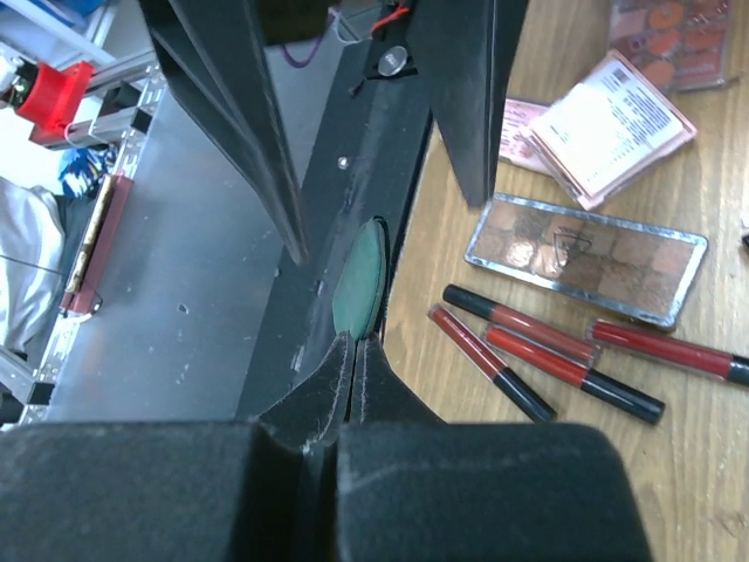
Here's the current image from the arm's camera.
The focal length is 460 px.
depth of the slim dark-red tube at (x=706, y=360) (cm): 22
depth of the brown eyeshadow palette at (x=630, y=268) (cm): 25
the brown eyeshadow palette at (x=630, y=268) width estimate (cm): 5
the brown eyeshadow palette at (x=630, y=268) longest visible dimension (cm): 13
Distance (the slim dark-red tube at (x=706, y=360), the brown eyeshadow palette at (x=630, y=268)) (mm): 58
